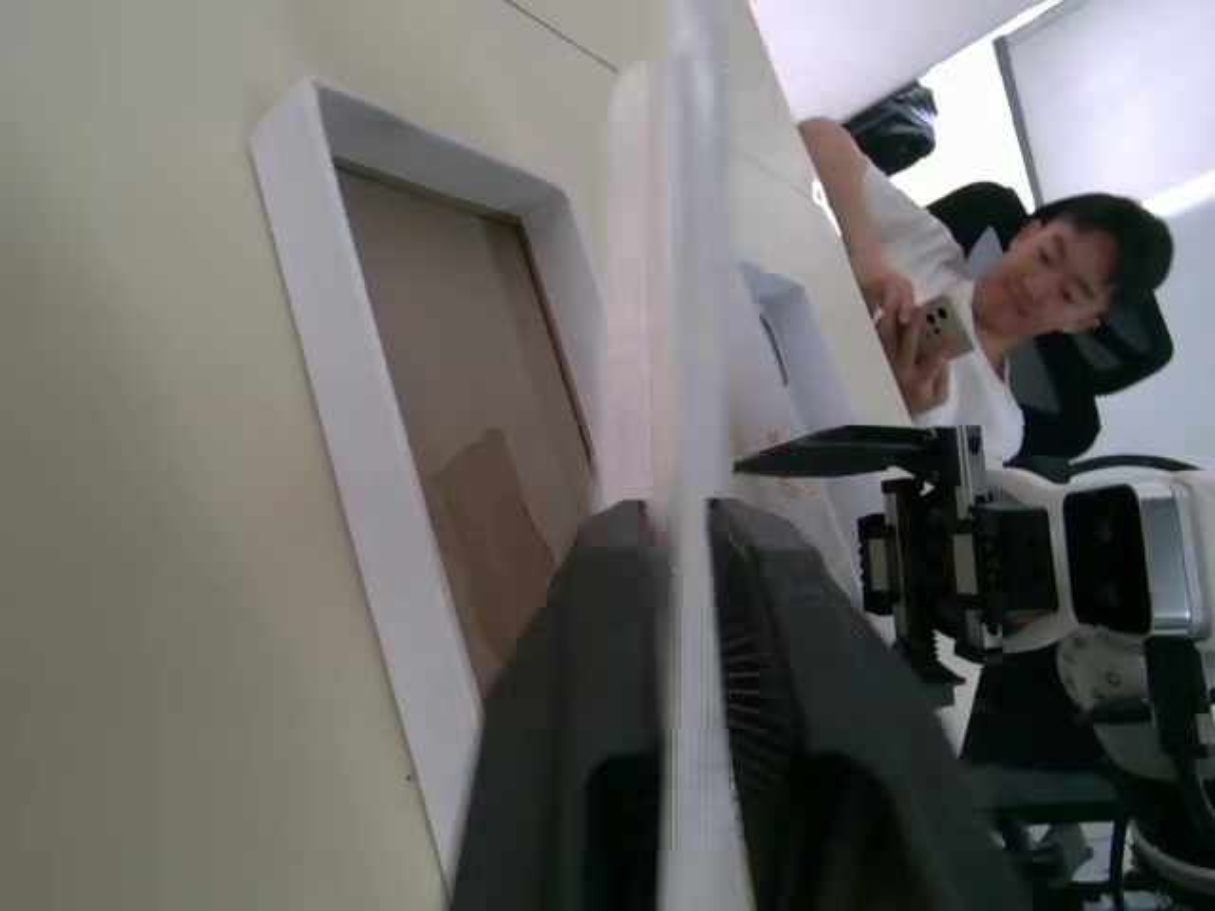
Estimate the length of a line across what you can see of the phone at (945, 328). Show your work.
Actual span ≈ 6.8 cm
Endpoints: (945, 297), (945, 355)
Span in the image = 355 - 297 = 58 px
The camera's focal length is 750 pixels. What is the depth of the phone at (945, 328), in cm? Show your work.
Distance from the camera = focal length * actual span / span in the image = 750 * 6.8 / 58 = 87.9 cm
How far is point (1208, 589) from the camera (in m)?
0.196
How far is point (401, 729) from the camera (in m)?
0.144
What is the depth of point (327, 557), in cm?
14.5
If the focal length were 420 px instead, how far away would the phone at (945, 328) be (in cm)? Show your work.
Distance from the camera = focal length * actual span / span in the image = 420 * 6.8 / 58 = 49.2 cm
